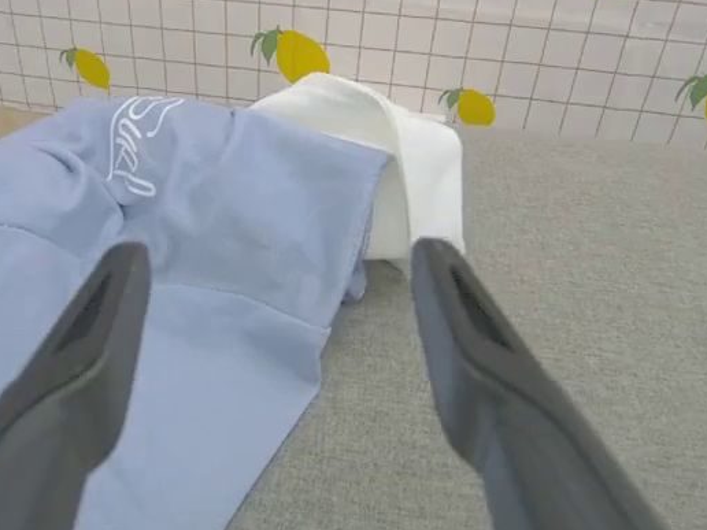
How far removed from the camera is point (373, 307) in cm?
30.0

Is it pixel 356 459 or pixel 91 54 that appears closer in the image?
pixel 356 459

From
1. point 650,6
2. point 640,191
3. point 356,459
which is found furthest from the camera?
point 650,6

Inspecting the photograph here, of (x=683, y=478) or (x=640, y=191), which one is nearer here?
(x=683, y=478)

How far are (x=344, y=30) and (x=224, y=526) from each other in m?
0.774

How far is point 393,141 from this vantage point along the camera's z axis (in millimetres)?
256

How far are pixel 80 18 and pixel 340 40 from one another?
0.373 meters

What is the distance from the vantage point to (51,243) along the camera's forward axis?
0.849 ft

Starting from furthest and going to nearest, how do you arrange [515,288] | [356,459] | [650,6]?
[650,6]
[515,288]
[356,459]

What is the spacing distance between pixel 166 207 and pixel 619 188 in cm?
26.6

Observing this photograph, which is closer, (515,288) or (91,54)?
(515,288)

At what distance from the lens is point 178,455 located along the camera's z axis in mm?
237

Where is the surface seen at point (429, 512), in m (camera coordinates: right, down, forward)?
(0.023, 0.079, 0.229)

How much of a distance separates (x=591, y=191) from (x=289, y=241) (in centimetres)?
21.2

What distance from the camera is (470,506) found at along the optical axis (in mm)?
231

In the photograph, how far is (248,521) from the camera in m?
0.222

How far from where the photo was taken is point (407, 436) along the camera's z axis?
25.0cm

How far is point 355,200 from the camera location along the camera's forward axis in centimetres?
25.9

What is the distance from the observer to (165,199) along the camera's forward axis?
262 millimetres

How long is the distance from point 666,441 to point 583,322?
62 mm

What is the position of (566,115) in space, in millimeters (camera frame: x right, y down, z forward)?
(275, -198, 926)

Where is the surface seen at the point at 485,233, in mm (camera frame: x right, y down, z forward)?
(65, -17, 354)

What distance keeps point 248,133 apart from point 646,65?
763mm
